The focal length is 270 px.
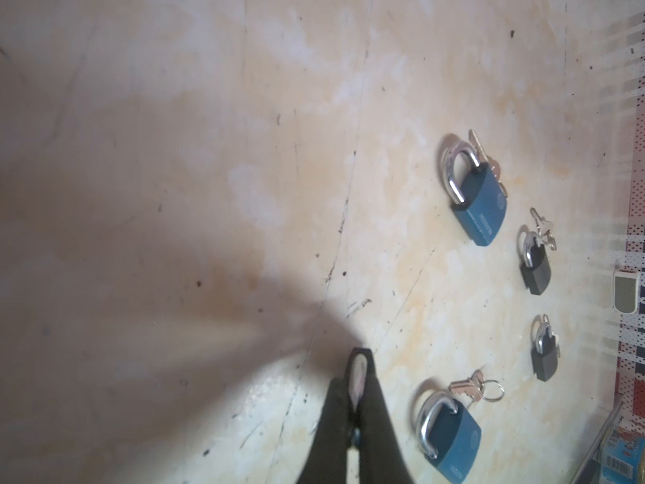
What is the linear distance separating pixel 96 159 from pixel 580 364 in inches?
19.55

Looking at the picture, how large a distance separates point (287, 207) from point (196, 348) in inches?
2.16

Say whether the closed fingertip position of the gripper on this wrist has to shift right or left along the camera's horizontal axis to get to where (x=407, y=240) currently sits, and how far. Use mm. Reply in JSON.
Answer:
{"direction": "right", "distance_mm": 36}

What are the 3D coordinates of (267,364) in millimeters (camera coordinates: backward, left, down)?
(-109, 20, 44)

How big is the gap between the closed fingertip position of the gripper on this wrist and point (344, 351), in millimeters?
33

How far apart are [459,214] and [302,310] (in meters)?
0.11

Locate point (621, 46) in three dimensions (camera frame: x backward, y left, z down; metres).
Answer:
(-0.333, -0.420, -0.258)

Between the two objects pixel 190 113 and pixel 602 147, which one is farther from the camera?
pixel 602 147

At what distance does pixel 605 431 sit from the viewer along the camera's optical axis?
1.339 feet

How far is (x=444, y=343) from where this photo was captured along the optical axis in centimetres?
16.5

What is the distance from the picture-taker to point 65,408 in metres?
0.08

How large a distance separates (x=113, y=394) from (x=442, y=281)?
0.504ft

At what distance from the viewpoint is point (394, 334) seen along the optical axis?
0.468 ft

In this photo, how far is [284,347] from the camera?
0.11 meters

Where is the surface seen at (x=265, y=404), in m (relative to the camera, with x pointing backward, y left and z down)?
(-0.110, 0.021, 0.059)

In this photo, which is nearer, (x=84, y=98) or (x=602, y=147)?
(x=84, y=98)

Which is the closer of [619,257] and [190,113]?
[190,113]

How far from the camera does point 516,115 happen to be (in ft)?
0.64

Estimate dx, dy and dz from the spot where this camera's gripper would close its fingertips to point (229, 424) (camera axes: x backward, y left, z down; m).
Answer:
(-0.010, 0.043, 0.011)

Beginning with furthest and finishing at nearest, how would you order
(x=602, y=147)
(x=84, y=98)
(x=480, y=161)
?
(x=602, y=147)
(x=480, y=161)
(x=84, y=98)

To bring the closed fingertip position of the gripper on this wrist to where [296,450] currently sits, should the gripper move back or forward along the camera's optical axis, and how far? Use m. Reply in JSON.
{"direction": "forward", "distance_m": 0.024}

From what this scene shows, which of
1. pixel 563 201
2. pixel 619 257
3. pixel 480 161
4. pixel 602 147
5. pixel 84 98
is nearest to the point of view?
pixel 84 98

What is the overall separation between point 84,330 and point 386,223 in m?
0.11

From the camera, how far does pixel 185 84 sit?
89 mm

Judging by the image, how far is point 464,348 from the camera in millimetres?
177

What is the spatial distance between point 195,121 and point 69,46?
30 mm

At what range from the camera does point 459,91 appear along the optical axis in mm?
157
